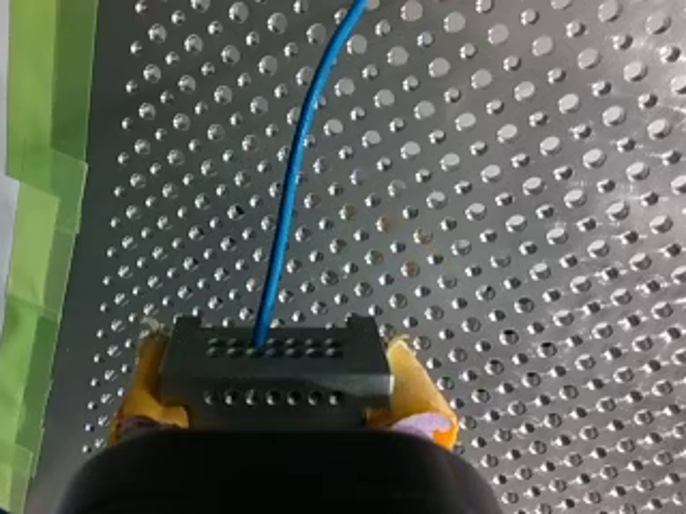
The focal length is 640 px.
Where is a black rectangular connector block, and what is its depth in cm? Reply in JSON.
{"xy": [303, 382], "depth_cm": 11.6}
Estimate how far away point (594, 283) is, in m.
0.321
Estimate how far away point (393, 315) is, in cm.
35.7
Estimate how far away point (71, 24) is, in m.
0.340
